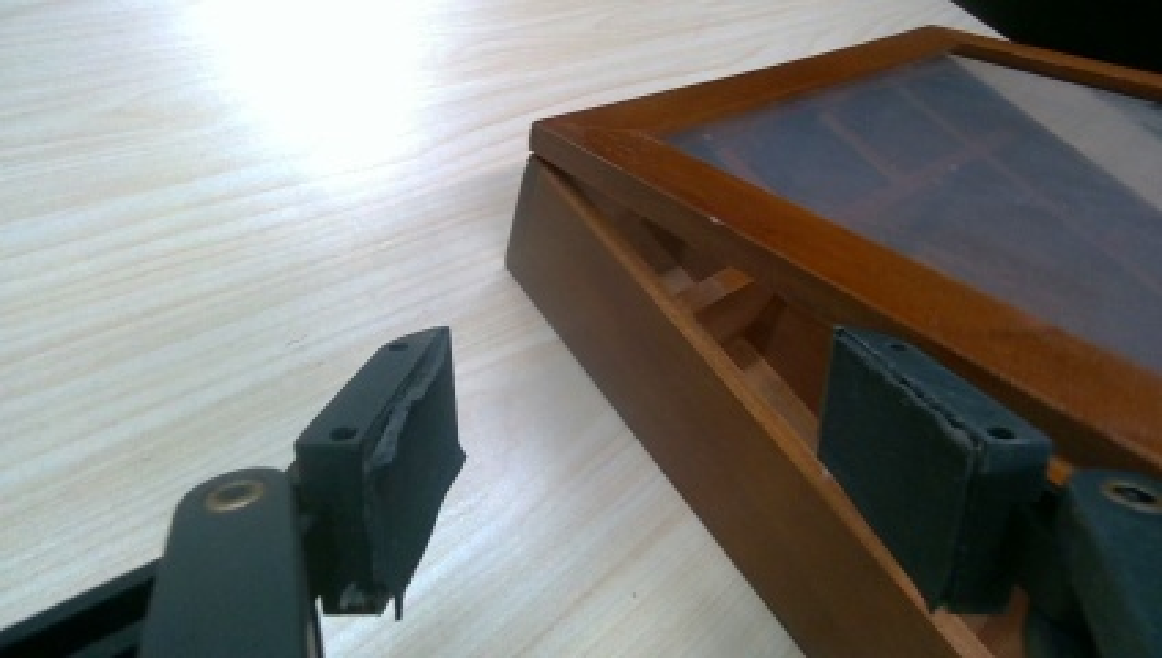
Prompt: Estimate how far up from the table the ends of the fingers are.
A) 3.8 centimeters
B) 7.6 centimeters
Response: B

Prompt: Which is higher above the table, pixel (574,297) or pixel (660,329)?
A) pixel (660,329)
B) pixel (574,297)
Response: A

